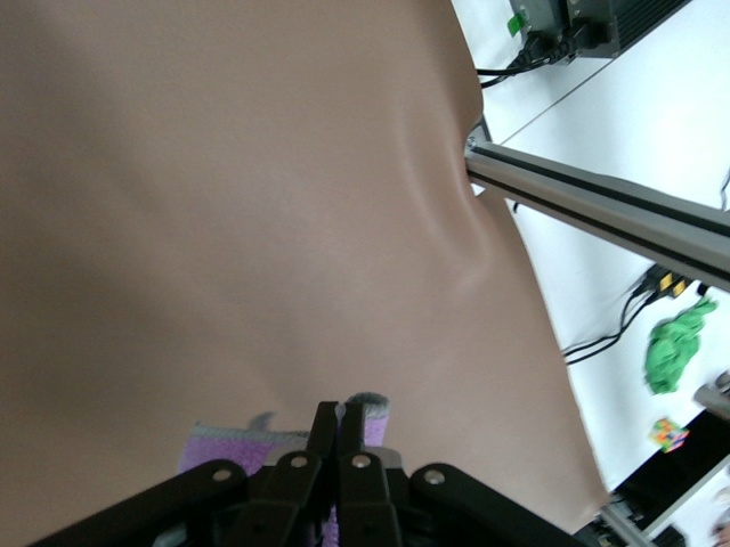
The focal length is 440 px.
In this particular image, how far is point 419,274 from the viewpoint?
1.887 ft

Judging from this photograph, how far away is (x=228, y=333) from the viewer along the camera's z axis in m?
0.492

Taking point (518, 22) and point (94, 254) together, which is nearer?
point (94, 254)

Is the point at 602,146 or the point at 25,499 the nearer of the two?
the point at 25,499

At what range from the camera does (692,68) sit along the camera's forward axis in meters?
0.643

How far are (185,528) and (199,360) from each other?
419mm

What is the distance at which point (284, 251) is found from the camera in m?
0.481

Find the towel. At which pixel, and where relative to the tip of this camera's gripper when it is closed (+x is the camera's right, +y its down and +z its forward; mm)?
(218, 448), offset (-45, 0, -2)

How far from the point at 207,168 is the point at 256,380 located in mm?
256

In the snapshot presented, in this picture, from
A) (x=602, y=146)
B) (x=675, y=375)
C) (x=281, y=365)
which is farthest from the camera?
(x=675, y=375)

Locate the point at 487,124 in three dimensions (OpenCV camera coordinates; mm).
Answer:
(144, -186, 533)

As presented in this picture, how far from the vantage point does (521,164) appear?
0.470m

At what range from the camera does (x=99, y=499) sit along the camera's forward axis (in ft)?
1.654

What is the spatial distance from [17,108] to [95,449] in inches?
13.74

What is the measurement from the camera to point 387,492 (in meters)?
0.104

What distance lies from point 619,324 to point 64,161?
90.2cm

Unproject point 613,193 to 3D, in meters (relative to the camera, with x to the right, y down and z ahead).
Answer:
(0.209, -0.073, 0.375)

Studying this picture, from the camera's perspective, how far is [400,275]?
56.3cm
